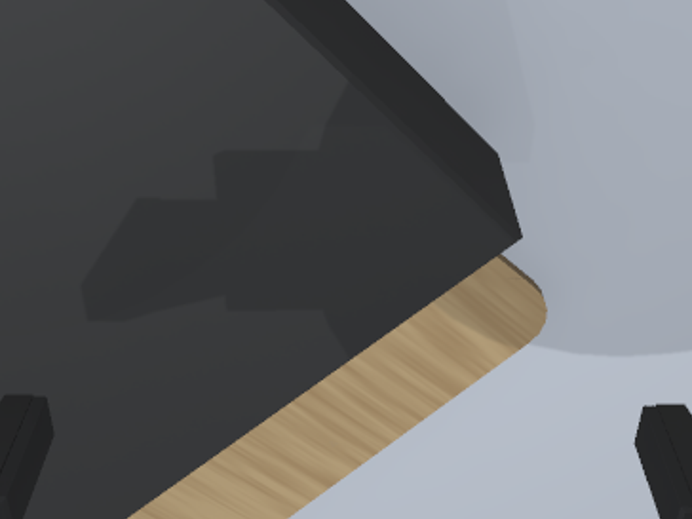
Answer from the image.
Operator: For the box @ (82, 192) and point (364, 497), whose distance to the camera is larger?
Robot: Point (364, 497)
Operator: Point (364, 497) is how far from the box @ (82, 192)? Don't use digits.
Robot: Ten centimetres
Operator: Need depth of point (548, 246) from the camera. Don't use digits.
Robot: Sixteen centimetres
Operator: How far is point (624, 394) from me, looking through this camera? Don't use digits.
Robot: Eighteen centimetres
Operator: Is the camera closer to point (613, 335) than to point (71, 267)? (Y/N)
Robot: N
Operator: Report the depth difference of point (531, 409) with respect to point (192, 126). Don't use digits.
Robot: Seven centimetres
